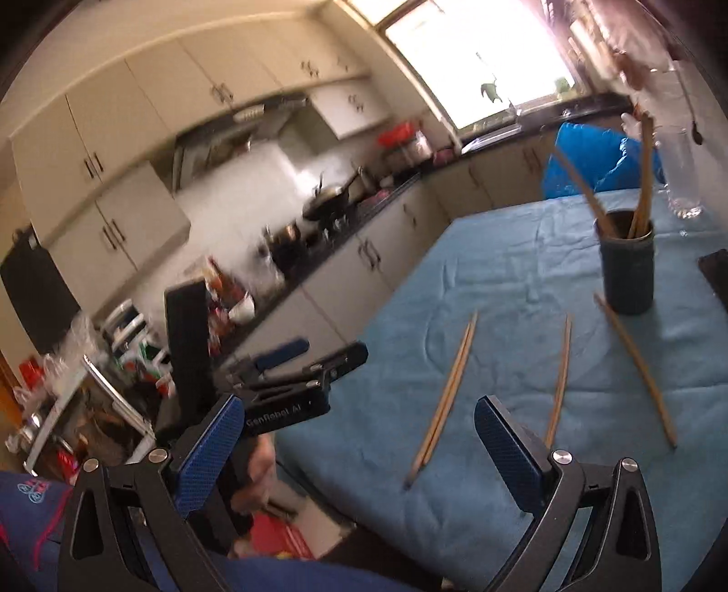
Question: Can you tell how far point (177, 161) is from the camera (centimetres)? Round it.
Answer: 96

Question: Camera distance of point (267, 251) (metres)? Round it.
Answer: 1.13

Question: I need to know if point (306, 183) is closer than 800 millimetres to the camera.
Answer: Nope.

